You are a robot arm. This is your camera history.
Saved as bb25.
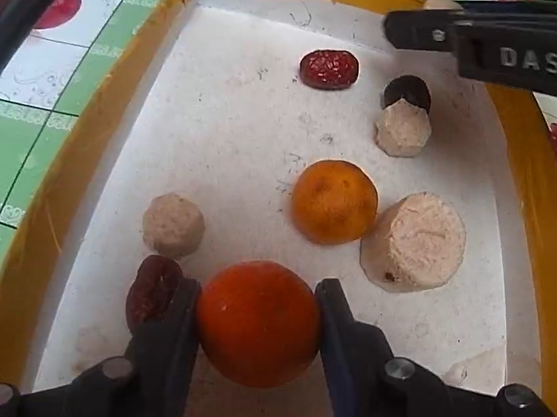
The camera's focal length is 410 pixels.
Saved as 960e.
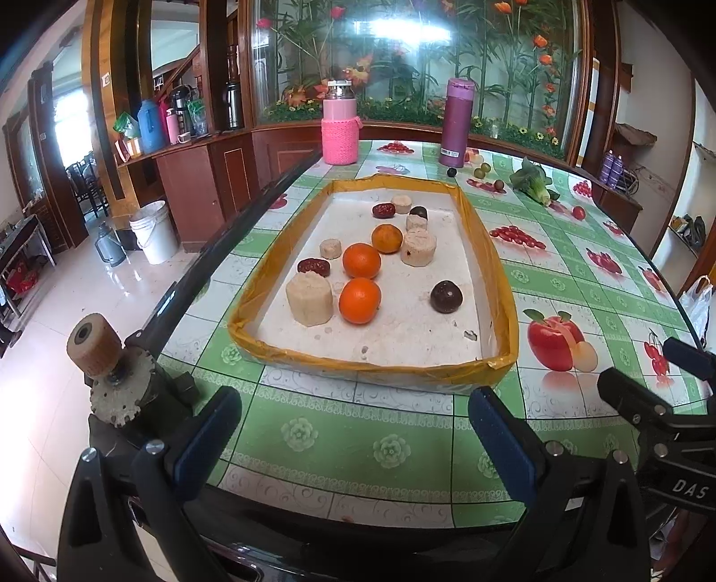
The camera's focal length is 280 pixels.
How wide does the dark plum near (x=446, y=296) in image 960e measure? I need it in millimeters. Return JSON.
{"result_mm": 27}
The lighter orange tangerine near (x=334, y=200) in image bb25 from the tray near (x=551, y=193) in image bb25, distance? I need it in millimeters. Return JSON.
{"result_mm": 100}
